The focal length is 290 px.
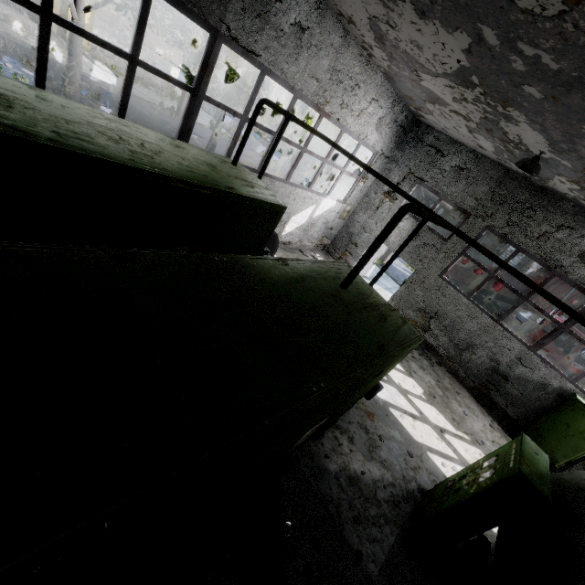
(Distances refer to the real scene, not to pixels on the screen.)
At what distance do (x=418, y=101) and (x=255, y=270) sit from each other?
9.84 m

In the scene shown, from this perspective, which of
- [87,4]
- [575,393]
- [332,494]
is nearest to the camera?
[332,494]

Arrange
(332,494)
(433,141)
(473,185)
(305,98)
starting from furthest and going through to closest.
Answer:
(433,141)
(473,185)
(305,98)
(332,494)

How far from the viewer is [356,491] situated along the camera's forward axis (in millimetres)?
5520

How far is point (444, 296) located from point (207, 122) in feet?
80.7

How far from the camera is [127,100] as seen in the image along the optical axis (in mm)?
5984

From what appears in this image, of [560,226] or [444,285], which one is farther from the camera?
[444,285]

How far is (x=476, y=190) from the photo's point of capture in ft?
35.9

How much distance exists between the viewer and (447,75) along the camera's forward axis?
644 centimetres

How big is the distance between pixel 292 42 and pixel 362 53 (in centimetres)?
258

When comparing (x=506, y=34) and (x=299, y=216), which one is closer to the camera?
(x=506, y=34)

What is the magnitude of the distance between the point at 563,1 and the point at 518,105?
10.3 feet

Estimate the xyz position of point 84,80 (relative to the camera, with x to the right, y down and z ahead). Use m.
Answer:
(-11.71, -11.91, 16.47)

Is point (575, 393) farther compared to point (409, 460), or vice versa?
point (575, 393)

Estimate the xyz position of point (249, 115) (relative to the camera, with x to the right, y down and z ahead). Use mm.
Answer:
(-7025, -29233, 48344)

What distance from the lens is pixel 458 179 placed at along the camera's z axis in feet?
37.1

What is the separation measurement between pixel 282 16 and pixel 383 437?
32.7 feet

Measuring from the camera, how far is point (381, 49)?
7.51 meters

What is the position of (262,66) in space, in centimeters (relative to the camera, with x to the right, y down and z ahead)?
(-72, -550, 711)

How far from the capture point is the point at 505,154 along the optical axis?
901 cm

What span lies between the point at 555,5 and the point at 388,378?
828 centimetres

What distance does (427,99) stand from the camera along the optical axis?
8898mm

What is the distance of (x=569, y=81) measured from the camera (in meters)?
4.11
